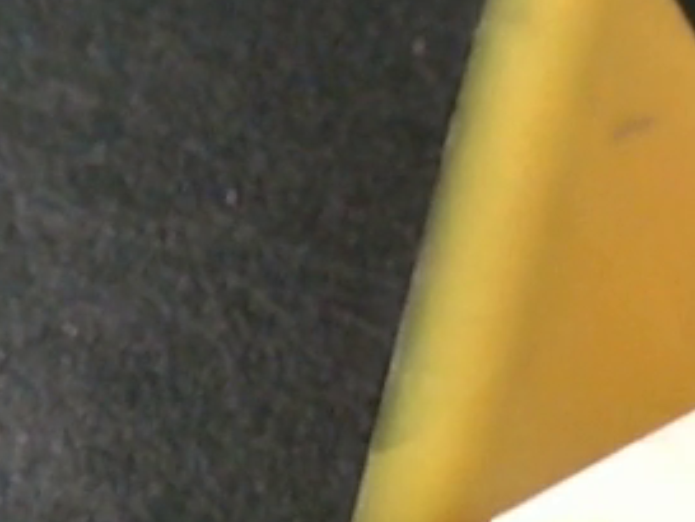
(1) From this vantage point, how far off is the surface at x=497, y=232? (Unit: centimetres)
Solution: 4.7 cm
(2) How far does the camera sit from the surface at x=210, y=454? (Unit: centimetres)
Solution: 4.6 cm
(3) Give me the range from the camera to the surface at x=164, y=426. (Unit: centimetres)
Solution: 4.6 cm
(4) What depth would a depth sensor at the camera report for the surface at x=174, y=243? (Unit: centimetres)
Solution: 4.5 cm
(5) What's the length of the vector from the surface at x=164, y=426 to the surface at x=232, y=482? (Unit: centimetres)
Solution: 0.4 cm
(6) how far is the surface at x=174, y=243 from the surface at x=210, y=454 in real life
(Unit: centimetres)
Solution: 1.0 cm
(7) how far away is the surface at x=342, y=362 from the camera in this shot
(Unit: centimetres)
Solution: 4.7 cm
